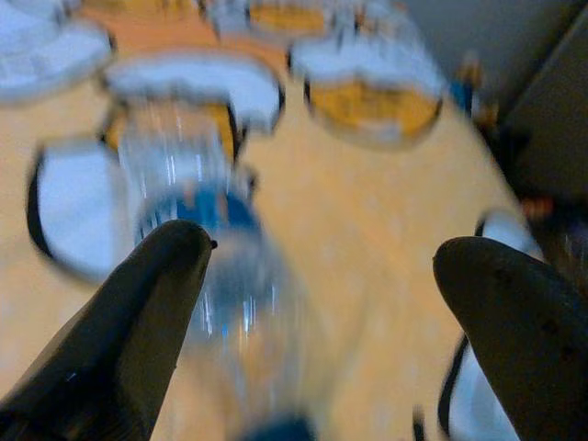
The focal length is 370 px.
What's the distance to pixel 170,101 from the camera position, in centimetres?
It's 30.9 centimetres away.

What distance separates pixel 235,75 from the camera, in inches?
It's about 14.1 inches away.

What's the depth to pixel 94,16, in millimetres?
399 millimetres from the camera.

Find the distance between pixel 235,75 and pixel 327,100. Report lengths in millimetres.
Around 92 millimetres.

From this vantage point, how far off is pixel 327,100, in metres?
About 0.357 metres.

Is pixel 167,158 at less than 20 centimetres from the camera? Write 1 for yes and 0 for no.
0

